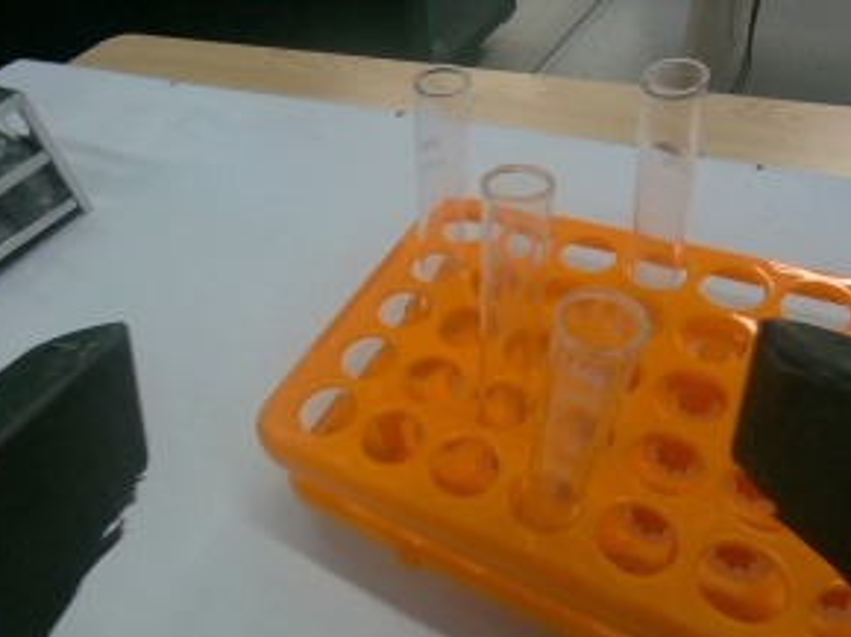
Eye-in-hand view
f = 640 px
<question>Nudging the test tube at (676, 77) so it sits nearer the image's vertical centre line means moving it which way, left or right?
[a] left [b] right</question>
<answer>a</answer>
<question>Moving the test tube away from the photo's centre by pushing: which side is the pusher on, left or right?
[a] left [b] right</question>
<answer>a</answer>
